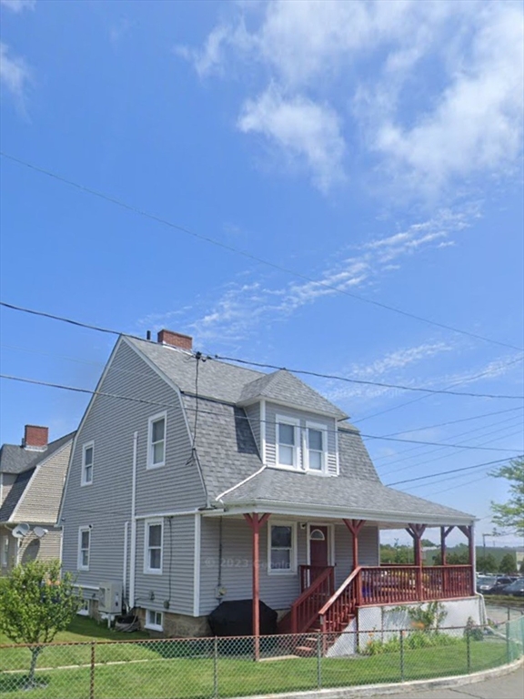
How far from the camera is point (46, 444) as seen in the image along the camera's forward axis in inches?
1465

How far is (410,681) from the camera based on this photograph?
1103 cm

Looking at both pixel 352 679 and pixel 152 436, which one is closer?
pixel 352 679

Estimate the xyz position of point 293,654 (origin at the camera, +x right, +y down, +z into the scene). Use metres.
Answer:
(0.63, 6.11, 13.54)

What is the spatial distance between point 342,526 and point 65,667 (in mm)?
8996

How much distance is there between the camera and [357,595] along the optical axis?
1510 cm

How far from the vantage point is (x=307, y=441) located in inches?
733

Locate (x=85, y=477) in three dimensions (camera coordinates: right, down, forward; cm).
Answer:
(-577, 417, 2206)

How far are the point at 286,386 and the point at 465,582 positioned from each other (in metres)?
7.26

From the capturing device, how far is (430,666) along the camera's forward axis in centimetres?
1231

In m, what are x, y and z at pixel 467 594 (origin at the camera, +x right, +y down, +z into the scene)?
(5.57, 6.66, 18.38)

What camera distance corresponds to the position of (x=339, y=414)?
1945 centimetres

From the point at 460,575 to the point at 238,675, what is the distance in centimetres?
932

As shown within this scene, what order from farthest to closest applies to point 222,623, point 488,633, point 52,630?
1. point 488,633
2. point 222,623
3. point 52,630

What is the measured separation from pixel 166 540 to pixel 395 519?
5626 millimetres

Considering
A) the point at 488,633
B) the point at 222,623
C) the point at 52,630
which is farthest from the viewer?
the point at 488,633

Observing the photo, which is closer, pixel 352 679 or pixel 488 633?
pixel 352 679

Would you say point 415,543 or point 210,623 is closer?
point 210,623

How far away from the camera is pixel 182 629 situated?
50.0ft

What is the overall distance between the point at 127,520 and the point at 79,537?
150 inches

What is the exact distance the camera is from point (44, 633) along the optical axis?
37.3 feet

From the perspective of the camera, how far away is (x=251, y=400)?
1770 cm

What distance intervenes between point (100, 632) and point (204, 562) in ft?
12.9
